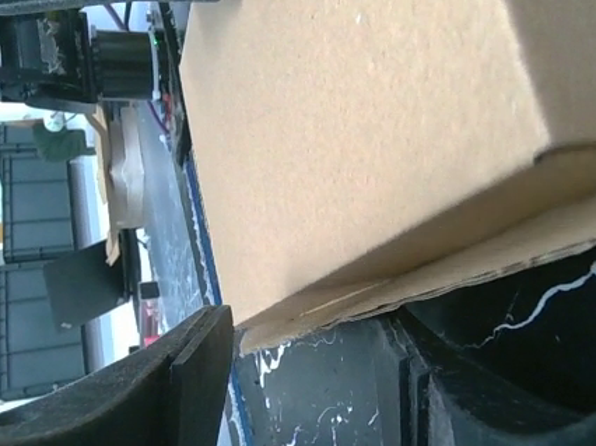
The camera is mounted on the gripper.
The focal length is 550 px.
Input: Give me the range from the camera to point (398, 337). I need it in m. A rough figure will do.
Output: Around 0.12 metres
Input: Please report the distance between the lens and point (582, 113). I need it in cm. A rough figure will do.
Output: Around 6 centimetres
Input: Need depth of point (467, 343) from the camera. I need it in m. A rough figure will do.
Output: Around 0.13 metres
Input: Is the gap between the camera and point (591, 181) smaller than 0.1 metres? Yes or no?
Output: Yes
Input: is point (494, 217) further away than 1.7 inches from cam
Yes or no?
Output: Yes
